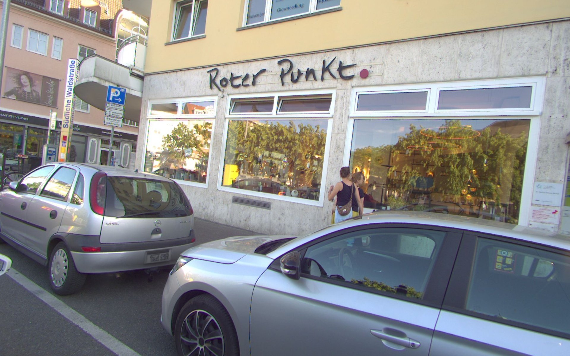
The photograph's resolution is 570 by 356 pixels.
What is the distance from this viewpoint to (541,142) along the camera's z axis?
15.5ft

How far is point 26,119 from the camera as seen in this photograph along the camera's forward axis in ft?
70.1

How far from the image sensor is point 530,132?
19.3ft

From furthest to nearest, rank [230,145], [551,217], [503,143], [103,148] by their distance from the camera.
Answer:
[103,148] > [503,143] > [230,145] > [551,217]

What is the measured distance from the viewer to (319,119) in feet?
22.2

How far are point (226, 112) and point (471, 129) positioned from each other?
6.01 meters

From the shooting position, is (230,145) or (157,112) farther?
(157,112)

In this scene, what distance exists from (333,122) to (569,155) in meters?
4.00

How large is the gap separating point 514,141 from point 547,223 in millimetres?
3842

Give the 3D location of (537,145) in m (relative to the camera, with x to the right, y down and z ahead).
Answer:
(4.12, -0.65, 4.81)

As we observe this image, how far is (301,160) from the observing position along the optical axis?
12172 millimetres

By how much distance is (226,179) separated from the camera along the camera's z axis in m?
8.44

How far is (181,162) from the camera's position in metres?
9.55

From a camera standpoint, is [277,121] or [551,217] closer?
[551,217]

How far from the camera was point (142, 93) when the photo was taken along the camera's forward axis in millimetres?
10268

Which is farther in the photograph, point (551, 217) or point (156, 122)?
point (156, 122)

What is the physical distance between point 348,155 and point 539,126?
324cm

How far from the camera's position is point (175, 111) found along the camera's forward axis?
1107 centimetres

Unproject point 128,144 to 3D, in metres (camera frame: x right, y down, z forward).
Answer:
(-13.82, -3.50, 25.62)

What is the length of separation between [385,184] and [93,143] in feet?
77.6

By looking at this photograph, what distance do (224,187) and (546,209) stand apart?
22.5 ft

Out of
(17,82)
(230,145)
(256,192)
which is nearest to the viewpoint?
(256,192)

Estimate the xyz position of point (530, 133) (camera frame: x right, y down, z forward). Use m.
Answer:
(4.94, -1.03, 5.92)
